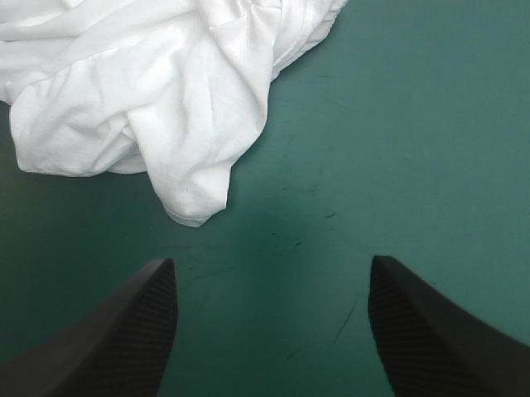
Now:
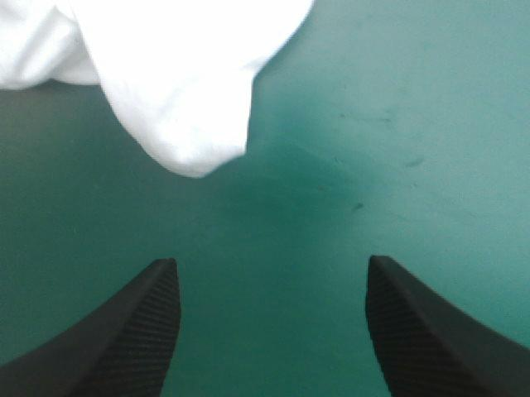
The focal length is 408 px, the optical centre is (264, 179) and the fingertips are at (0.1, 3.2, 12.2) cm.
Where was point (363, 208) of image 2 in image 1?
[300, 245]
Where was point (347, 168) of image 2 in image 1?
[290, 220]
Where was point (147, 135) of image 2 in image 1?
[170, 198]
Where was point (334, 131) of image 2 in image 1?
[281, 198]
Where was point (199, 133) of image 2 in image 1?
[199, 196]
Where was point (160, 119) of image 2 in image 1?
[178, 188]
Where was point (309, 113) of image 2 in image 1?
[265, 188]
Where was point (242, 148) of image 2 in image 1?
[224, 204]
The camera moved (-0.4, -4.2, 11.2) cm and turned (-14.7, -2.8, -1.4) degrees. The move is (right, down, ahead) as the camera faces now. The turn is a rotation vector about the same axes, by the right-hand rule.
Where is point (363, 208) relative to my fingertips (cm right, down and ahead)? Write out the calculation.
Match in image 1: (300, 245)
Lens distortion: small
With the camera's turn undone = (300, 245) rotated by (14.7, 2.8, 1.4) degrees = (320, 141)
Disparity in y = 141 - 208 = -67 px
Pixels from centre = 141 - 179 = -38 px
Depth = (focal length · move down - pixels from centre · move ahead) / disparity = (408 · (-4.2) - (-38) · 11.2) / (-67) = (-1713.6 - (-425.6)) / (-67) = -1288 / (-67) = 19.2 cm
Right of the camera = (x - centre x) · depth / focal length = (363 - 264) · 19.2 / 408 = 4.7 cm
Down from the camera = (y - centre y) · depth / focal length = (208 - 179) · 19.2 / 408 = 1.4 cm
From the fingertips = (right, down, depth) - fingertips = (4.7, 1.4, 19.2) - (0.1, 3.2, 12.2) = (4.6, -1.8, 7.0) cm
Between the fingers? no
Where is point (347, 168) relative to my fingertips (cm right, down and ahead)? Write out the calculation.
Match in image 1: (290, 220)
Lens distortion: small
With the camera's turn undone = (290, 220) rotated by (14.7, 2.8, 1.4) degrees = (311, 115)
Disparity in y = 115 - 168 = -53 px
Pixels from centre = 115 - 179 = -64 px
Depth = (focal length · move down - pixels from centre · move ahead) / disparity = (408 · (-4.2) - (-64) · 11.2) / (-53) = (-1713.6 - (-716.8)) / (-53) = -996.8 / (-53) = 18.8 cm
Right of the camera = (x - centre x) · depth / focal length = (347 - 264) · 18.8 / 408 = 3.8 cm
Down from the camera = (y - centre y) · depth / focal length = (168 - 179) · 18.8 / 408 = -0.5 cm
From the fingertips = (right, down, depth) - fingertips = (3.8, -0.5, 18.8) - (0.1, 3.2, 12.2) = (3.7, -3.7, 6.6) cm
Between the fingers? no
